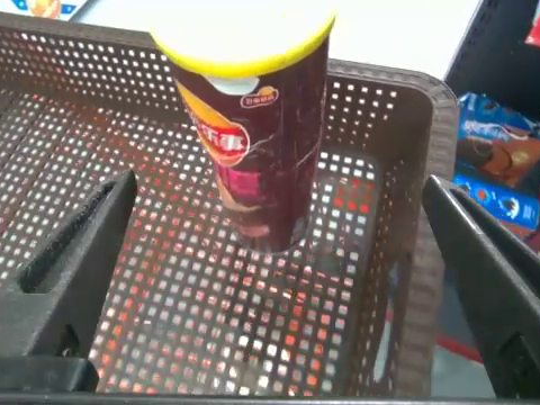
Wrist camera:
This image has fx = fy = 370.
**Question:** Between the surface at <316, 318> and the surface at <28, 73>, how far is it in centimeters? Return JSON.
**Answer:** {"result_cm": 38.5}

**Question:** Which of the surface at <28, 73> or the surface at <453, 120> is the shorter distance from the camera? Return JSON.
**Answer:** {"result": "surface at <453, 120>"}

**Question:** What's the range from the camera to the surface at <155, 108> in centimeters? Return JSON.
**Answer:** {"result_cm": 36.4}

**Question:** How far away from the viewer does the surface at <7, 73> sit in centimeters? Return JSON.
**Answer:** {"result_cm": 38.7}

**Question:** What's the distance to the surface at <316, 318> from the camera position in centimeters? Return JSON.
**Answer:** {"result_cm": 28.7}

